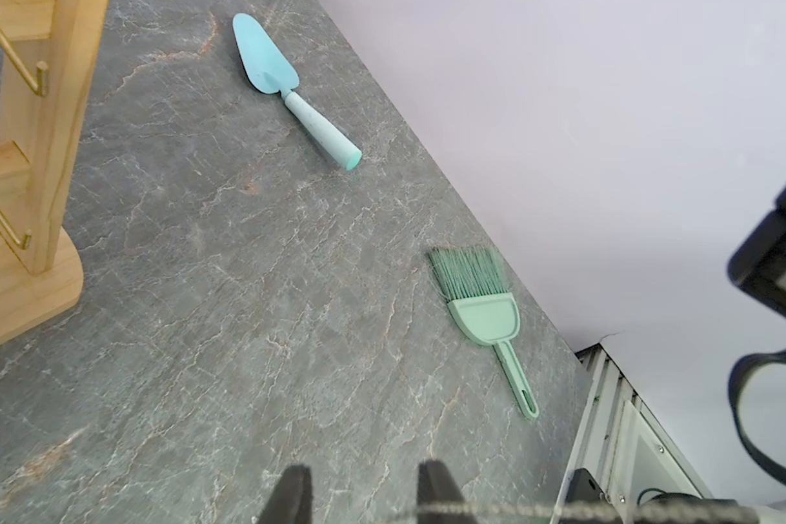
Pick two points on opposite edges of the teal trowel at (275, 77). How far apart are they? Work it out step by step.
Physical size: about 19.2 cm
Endpoints: (233, 24), (347, 170)
Apparent size = sqrt((347 - 233)^2 + (170 - 24)^2) = 185 px
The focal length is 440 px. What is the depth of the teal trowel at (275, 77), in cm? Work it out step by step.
Distance from the camera = focal length * physical size / apparent size = 440 * 19.2 / 185 = 45.7 cm
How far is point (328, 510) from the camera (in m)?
0.297
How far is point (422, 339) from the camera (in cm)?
43.2
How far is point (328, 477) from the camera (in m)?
0.307
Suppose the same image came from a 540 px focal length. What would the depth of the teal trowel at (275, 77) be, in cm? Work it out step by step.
Distance from the camera = focal length * physical size / apparent size = 540 * 19.2 / 185 = 56.0 cm
